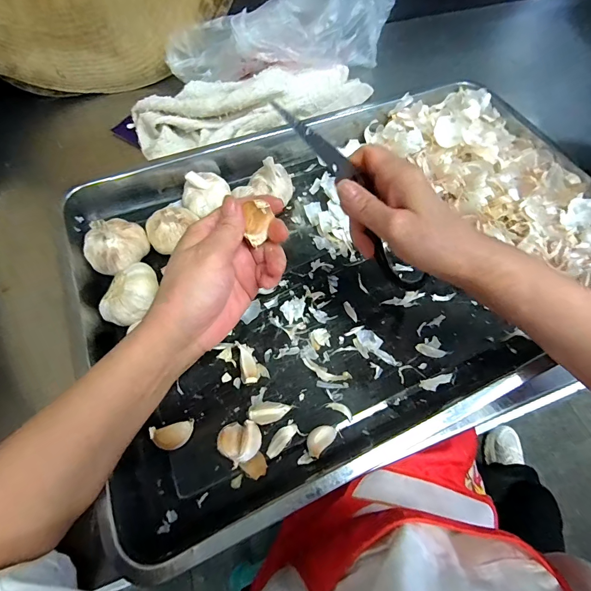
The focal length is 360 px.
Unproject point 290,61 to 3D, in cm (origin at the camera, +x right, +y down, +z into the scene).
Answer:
(-0.6, -32.1, 47.5)

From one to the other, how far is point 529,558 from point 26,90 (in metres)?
0.76

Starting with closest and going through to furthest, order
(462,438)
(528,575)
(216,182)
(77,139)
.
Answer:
(528,575) → (216,182) → (462,438) → (77,139)

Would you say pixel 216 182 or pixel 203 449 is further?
pixel 216 182

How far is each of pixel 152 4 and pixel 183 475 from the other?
0.57m

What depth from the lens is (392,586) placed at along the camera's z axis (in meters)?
0.20

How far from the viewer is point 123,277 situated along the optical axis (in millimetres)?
352

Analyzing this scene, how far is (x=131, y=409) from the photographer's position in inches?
9.94

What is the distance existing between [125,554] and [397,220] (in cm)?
29.4

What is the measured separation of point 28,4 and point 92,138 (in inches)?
7.05

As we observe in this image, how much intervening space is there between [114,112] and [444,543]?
28.01 inches

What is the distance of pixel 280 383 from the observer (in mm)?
351

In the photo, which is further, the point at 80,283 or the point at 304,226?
the point at 304,226

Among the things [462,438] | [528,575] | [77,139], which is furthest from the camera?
[77,139]

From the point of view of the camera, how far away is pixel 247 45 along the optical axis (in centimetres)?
45.9

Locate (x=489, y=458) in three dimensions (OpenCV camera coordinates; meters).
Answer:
(0.543, 0.455, 1.006)

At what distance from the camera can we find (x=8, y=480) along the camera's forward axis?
0.22m

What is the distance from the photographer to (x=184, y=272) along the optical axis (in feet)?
0.78

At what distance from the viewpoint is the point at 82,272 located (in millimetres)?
365

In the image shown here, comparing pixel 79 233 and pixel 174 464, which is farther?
pixel 79 233

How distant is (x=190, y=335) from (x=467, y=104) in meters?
0.48

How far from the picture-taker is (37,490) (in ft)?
0.73

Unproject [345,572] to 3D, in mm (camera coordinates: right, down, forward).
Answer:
(33, 181, 242)
